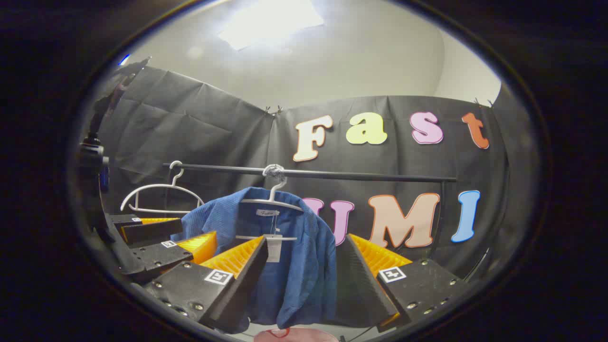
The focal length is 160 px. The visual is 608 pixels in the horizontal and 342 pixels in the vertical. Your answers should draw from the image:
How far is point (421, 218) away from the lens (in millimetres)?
516

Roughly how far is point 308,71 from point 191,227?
59.26 inches

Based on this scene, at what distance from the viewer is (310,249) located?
0.328 metres

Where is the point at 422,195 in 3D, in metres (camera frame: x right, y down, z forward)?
(0.549, 0.112, 0.539)

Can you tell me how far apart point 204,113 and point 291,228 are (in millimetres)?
955

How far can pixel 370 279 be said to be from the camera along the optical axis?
0.063 meters

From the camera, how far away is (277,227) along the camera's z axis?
0.336 m

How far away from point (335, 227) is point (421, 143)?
684 millimetres

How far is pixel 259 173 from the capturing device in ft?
1.156

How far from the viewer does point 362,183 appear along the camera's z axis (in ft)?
2.355

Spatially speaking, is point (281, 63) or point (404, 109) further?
point (281, 63)

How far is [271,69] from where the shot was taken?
122.5 cm

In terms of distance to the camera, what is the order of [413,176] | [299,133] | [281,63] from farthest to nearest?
[281,63], [299,133], [413,176]

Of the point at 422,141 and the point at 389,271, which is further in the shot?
the point at 422,141

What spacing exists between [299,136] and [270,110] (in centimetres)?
59.6

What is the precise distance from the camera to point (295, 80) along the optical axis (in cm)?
116.4

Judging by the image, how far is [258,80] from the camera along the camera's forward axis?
4.241 ft

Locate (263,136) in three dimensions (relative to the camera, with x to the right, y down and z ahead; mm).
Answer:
(-328, -348, 1147)

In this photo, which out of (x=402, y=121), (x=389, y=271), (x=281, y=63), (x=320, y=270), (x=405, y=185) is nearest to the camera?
(x=389, y=271)

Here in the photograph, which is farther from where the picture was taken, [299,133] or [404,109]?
[299,133]

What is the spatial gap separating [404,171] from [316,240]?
0.571m

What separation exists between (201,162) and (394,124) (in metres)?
1.148

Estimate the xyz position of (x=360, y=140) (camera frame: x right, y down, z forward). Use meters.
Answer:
(0.317, -0.223, 0.802)
